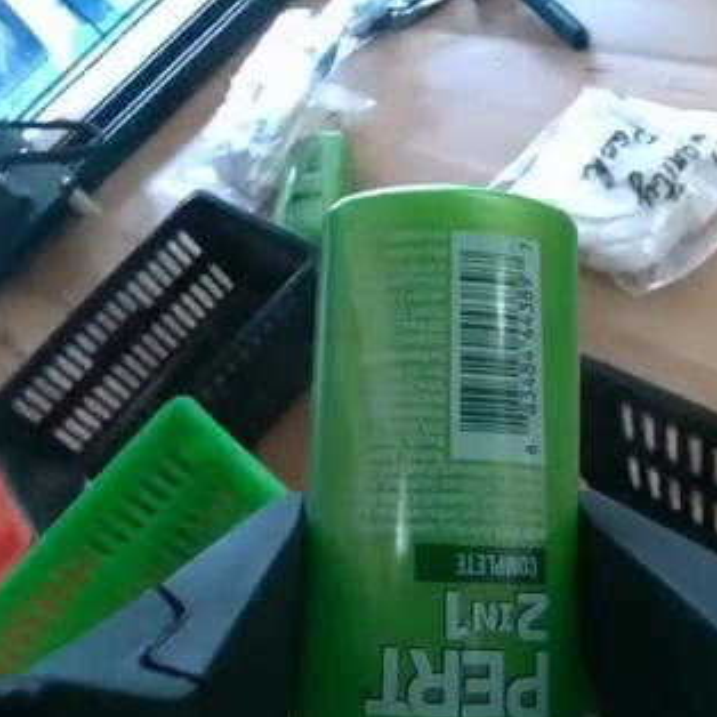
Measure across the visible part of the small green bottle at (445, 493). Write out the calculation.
True size ≈ 3.5 cm
Edges: (307, 493), (576, 493)
Apparent size = 576 − 307 = 269 px
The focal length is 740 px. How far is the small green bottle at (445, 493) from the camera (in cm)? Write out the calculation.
Depth = focal length × true size / apparent size = 740 × 3.5 / 269 = 9.6 cm
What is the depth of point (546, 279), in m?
0.100
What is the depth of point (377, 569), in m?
0.089
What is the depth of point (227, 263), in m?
0.371
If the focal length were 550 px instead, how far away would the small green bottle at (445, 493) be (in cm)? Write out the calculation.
Depth = focal length × true size / apparent size = 550 × 3.5 / 269 = 7.2 cm
